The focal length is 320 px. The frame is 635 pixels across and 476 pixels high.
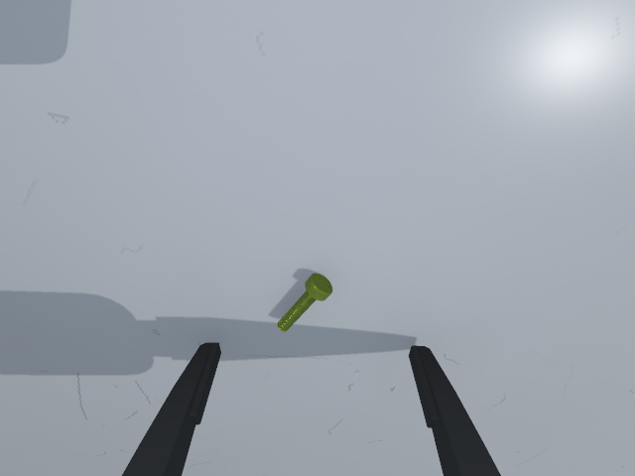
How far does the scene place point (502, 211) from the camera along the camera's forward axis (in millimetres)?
80

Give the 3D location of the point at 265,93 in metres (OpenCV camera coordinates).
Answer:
(-0.011, -0.029, 0.065)

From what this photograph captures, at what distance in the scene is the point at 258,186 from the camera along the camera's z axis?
7.7 cm

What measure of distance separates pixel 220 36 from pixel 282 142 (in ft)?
0.073

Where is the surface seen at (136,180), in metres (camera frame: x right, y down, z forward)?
(-0.043, -0.014, 0.076)

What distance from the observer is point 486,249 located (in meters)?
0.087

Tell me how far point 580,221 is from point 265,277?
0.084 metres

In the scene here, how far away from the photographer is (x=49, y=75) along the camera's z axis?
0.209 feet

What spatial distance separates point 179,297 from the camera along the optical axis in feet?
0.323

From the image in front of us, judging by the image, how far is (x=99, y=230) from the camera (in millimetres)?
85

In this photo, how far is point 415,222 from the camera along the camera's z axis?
0.270 feet

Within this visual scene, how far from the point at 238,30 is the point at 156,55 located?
0.017 metres

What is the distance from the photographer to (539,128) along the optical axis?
69 mm
